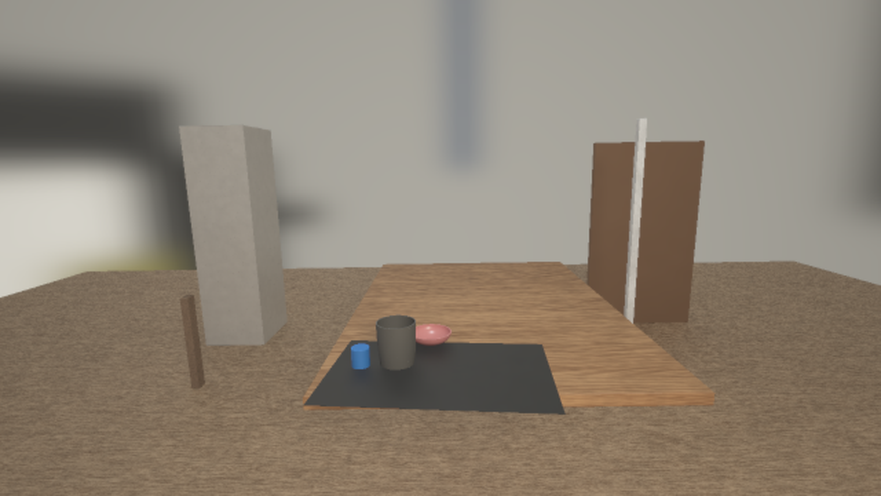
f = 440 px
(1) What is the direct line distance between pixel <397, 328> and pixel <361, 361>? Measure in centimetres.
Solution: 11.5
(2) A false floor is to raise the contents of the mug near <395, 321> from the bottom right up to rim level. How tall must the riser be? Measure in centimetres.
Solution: 9.0
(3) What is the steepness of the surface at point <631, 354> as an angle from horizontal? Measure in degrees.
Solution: 0
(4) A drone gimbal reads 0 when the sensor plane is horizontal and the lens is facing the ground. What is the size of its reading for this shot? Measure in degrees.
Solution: 79
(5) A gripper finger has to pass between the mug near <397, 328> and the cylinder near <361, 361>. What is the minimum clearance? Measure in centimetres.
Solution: 1.8
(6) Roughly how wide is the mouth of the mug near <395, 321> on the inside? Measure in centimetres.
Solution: 8.4
